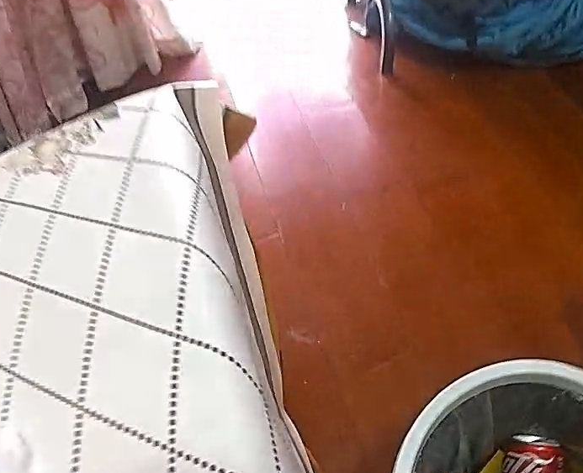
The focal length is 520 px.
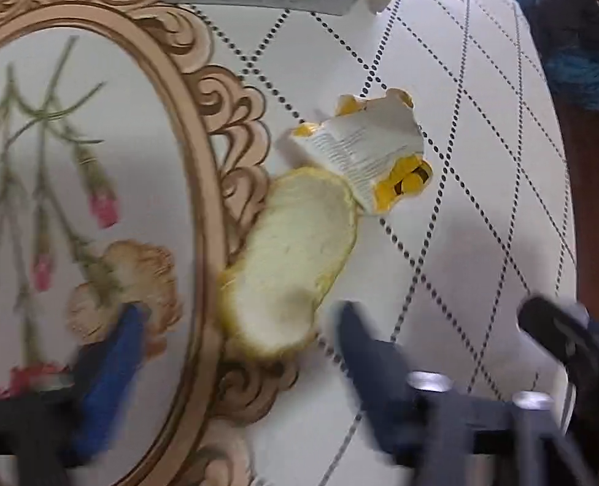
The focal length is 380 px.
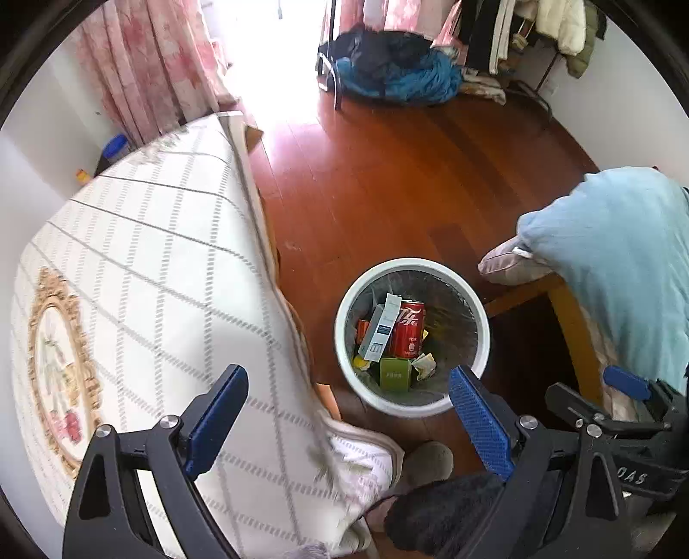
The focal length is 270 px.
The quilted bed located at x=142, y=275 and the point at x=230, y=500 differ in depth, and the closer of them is the point at x=230, y=500.
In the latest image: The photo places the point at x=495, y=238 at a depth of 766 mm.
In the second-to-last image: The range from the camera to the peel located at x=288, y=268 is 142 mm.
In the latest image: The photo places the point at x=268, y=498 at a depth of 162 mm.
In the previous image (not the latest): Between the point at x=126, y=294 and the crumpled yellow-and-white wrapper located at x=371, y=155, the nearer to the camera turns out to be the point at x=126, y=294.
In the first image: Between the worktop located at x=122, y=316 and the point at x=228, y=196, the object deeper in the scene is the point at x=228, y=196.
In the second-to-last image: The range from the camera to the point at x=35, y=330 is 118 mm.
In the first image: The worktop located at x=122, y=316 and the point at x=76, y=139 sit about 198 mm from each other.
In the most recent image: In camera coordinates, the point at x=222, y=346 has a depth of 202 mm.
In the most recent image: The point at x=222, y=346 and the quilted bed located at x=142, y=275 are 129 mm apart.
